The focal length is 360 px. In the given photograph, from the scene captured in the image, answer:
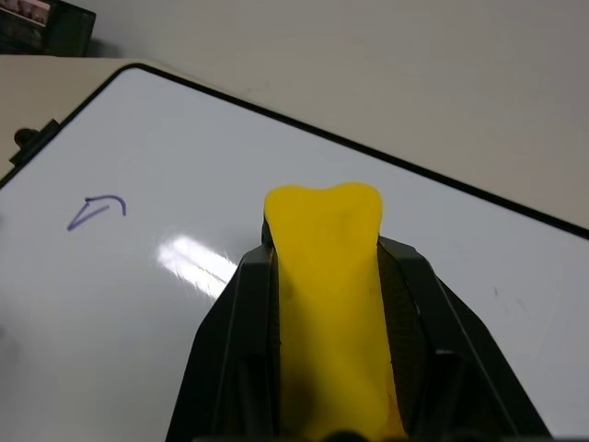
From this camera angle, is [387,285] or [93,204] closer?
[387,285]

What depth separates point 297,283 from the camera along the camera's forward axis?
89 millimetres

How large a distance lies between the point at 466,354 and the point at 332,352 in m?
0.029

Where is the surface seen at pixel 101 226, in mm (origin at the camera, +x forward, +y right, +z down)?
(169, -88, 2)

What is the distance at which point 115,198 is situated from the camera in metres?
0.175

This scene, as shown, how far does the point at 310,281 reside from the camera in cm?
8.9

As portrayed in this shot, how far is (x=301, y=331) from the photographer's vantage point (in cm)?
8.5

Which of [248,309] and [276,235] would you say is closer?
[248,309]

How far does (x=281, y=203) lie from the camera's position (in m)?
0.102

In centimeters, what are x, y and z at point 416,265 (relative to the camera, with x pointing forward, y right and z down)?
(7.9, 2.7, 1.0)

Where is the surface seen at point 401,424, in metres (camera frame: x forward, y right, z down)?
(0.073, 0.023, 0.041)

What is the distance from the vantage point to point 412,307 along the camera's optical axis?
0.070 m

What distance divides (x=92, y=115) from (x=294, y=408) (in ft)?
0.629

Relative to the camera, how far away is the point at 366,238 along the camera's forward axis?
97mm

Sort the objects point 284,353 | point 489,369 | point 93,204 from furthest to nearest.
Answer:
point 93,204 → point 284,353 → point 489,369

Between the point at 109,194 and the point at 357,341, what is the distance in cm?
14.5

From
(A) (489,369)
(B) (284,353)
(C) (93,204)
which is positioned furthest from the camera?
(C) (93,204)

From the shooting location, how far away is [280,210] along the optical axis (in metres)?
0.100

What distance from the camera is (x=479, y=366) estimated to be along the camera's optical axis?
6.1 centimetres

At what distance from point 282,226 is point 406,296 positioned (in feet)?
0.123

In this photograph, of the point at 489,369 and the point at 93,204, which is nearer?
the point at 489,369

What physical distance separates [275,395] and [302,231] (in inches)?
1.71
